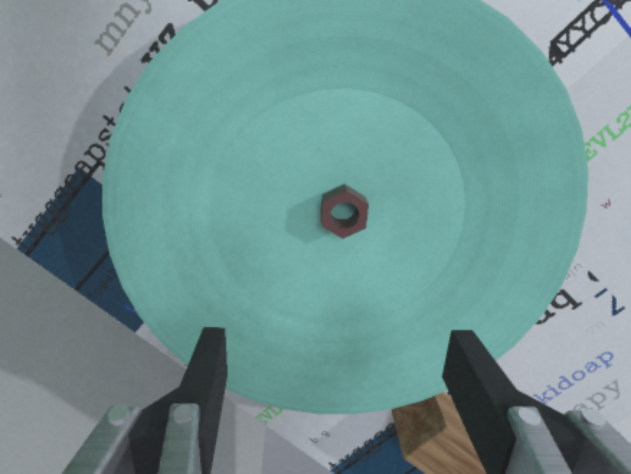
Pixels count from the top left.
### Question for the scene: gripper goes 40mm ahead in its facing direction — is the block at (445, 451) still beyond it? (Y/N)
Y

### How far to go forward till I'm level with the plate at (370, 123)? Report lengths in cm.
It's 12.4cm.

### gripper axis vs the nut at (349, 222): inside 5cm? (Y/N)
Y

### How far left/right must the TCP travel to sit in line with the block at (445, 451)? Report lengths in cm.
For the block at (445, 451): 8.6cm right.

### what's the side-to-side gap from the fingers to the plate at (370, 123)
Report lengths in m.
0.031m right, more or less.

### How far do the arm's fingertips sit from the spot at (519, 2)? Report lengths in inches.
About 7.8in from the spot at (519, 2).

